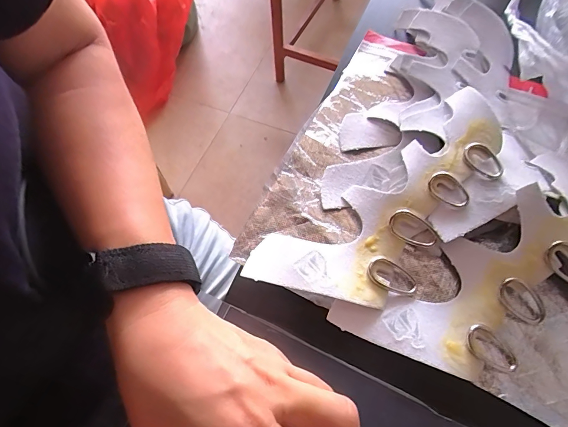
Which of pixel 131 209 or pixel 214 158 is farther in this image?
pixel 214 158

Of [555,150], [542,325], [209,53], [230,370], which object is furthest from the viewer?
[209,53]

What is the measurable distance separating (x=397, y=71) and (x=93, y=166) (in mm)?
254

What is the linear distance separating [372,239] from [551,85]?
0.189 metres

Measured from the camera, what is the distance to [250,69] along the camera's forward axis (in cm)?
130.2

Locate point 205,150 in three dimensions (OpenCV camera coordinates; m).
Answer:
(-0.260, -0.207, 1.196)

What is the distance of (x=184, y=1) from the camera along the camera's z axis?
1.177 metres

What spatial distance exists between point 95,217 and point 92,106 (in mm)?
74

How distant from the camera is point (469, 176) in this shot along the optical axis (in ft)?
0.819

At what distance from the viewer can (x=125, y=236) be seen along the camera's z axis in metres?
0.189

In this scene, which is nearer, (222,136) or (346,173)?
(346,173)

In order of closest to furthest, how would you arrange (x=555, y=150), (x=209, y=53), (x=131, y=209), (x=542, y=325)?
(x=131, y=209) < (x=542, y=325) < (x=555, y=150) < (x=209, y=53)

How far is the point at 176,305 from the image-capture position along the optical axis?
185 mm

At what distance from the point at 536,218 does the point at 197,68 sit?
1324 millimetres

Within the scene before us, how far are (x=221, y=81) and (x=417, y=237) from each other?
49.98 inches

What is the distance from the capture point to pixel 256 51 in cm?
131.4

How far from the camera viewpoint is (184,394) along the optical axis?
0.522 ft

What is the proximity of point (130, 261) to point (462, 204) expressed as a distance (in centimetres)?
20.7

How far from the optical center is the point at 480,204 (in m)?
0.240

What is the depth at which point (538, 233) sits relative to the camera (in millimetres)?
229

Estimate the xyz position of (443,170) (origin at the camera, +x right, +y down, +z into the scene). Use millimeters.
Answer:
(111, -30, 252)

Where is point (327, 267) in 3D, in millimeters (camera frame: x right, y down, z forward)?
(29, 36, 240)

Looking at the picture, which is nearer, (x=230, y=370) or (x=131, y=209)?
(x=230, y=370)
